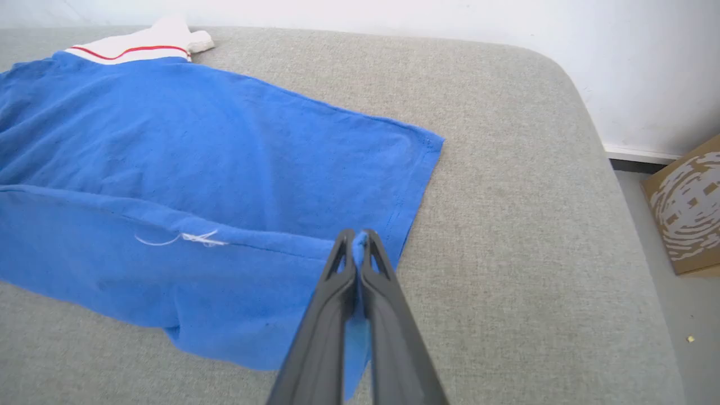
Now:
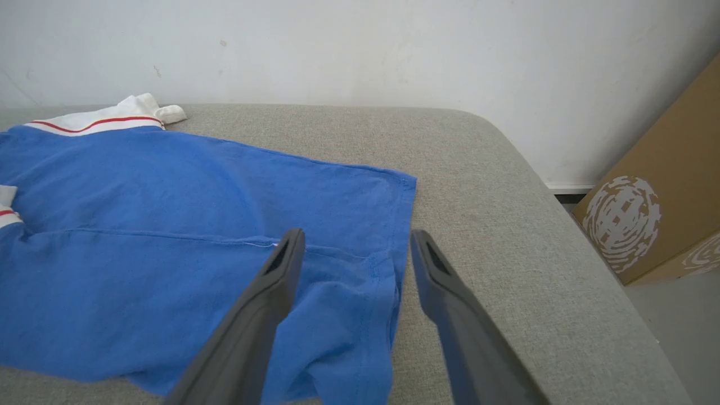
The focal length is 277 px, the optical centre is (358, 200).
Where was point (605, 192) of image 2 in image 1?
[690, 168]
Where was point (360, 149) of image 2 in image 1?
[390, 96]
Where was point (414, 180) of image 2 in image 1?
[440, 141]
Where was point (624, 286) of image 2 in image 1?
[677, 276]
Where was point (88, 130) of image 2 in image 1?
[120, 59]
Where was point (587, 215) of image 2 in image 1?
[659, 190]
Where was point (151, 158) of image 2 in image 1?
[175, 93]
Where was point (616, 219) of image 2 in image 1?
[693, 201]
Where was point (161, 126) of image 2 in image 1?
[186, 56]
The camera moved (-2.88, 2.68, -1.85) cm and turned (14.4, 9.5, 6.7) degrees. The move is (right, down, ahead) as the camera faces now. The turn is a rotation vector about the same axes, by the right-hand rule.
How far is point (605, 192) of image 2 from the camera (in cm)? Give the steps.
Match in image 1: (690, 168)
Lens distortion: too large to triangulate
Estimated depth ~ 68.5 cm
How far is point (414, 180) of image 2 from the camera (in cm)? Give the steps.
Match in image 1: (440, 141)
Lens distortion: small
Corrected for the turn = (440, 141) rotated by (-14.4, -9.5, -6.7) degrees = (388, 206)
Disparity in x = 388 - 414 = -26 px
Pixels from centre = 388 - 358 = 30 px
Depth = (focal length * move right - pixels from centre * move ahead) / disparity = (277 * (-2.88) - 30 * (-1.85)) / (-26) = (-797.76 - (-55.5)) / (-26) = -742.26 / (-26) = 28.5 cm
